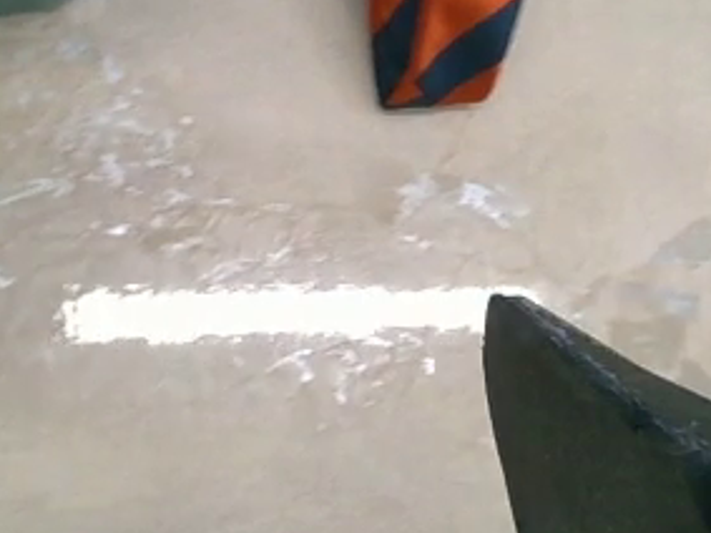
Query: How far back from the lens is the spot at pixel x=352, y=43? Use inches.
Result: It's 12.7 inches away.
Query: How far back from the lens is the spot at pixel x=51, y=302? Use inches.
Result: It's 11.0 inches away.
Query: How far back from the lens is the spot at pixel x=101, y=157? Use inches.
Result: It's 11.4 inches away.
Query: How far back from the lens is the spot at pixel x=131, y=187? Use inches.
Result: It's 11.5 inches away.
Query: How far back from the lens is the spot at pixel x=641, y=214? Use inches.
Result: It's 13.7 inches away.
Query: How far back from the lens is the spot at pixel x=365, y=504? Use inches.
Result: It's 11.9 inches away.
Query: Depth estimate for the spot at pixel x=654, y=157, please. Use inches.
Result: I'd say 13.9 inches.
